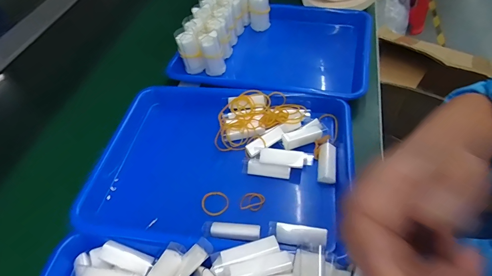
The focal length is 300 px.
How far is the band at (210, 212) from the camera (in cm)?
37.4
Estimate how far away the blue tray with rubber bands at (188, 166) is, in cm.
41.1
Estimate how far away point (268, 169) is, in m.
0.377
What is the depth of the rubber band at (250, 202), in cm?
36.7
